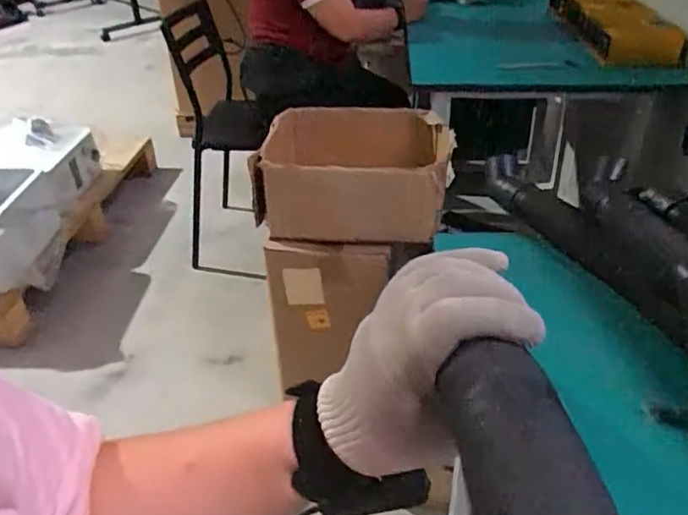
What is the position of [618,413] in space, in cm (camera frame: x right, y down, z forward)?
(26.0, 14.8, 56.6)

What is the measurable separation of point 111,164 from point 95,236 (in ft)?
1.15

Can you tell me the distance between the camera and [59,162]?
2.11m

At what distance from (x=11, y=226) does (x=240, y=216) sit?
0.81 meters

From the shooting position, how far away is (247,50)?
1.91 metres

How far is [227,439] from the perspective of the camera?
373mm

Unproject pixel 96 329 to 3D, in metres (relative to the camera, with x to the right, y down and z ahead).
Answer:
(-0.787, 0.229, 1.934)

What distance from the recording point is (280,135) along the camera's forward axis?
145.1 cm

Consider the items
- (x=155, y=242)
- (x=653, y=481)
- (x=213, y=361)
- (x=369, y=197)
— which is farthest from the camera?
(x=155, y=242)

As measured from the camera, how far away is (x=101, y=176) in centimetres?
237.7

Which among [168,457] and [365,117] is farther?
[365,117]

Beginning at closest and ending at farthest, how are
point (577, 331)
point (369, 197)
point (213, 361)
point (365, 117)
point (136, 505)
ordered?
point (136, 505) < point (577, 331) < point (369, 197) < point (365, 117) < point (213, 361)

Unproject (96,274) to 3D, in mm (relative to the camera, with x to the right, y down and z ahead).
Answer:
(-860, 59, 2112)

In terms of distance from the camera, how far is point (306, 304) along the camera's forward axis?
1.31 meters

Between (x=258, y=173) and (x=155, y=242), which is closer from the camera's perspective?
(x=258, y=173)

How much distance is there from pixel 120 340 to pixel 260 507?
1.70 m

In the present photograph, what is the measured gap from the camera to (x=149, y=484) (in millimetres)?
376

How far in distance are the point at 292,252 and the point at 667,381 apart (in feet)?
2.72

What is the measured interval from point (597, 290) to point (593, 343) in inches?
2.72

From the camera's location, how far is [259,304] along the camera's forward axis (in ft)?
6.40

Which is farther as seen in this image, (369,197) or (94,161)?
(94,161)

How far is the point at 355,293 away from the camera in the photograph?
4.164 ft

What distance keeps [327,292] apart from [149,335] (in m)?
0.98
